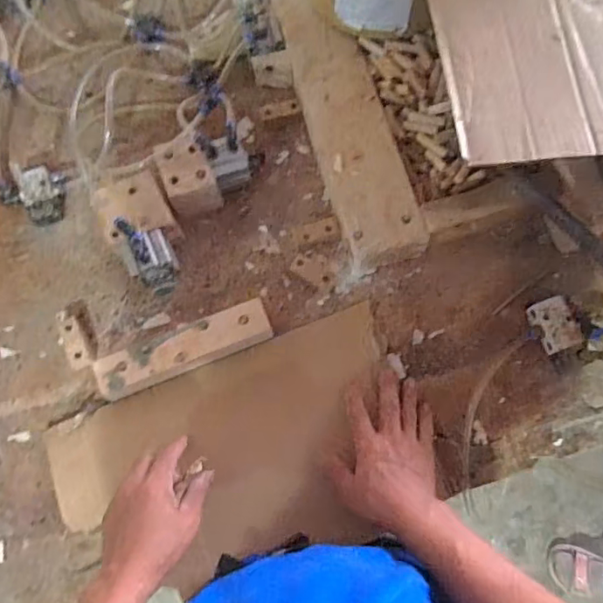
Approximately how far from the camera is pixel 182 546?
551 millimetres

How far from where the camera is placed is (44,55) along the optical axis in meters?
0.832

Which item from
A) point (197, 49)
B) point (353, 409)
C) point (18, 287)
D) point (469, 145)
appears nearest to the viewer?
point (469, 145)

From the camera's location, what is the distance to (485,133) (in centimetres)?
57.7

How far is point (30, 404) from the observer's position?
69.6cm

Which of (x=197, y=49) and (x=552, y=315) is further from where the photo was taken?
(x=197, y=49)

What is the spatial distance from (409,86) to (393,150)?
0.106 m

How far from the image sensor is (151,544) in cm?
53.8

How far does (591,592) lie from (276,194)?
123.7cm

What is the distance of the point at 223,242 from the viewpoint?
743 millimetres

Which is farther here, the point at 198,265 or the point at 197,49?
the point at 197,49

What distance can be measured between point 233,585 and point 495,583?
0.719ft

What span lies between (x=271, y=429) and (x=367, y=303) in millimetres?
202

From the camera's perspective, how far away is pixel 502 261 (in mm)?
711

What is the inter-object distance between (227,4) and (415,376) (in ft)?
1.940

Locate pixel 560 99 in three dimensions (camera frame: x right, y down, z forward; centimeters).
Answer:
(28.9, -22.5, 57.6)

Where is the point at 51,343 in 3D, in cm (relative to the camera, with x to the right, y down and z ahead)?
(-31.7, 5.4, 71.2)

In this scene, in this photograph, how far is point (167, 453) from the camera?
608 mm

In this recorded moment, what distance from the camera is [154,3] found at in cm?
82.4

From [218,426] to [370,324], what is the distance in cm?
23.1

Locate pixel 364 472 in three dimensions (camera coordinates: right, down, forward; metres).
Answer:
(0.070, 0.185, 0.582)

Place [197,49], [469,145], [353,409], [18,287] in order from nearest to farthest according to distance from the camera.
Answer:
[469,145] < [353,409] < [18,287] < [197,49]

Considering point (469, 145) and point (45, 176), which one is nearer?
point (469, 145)
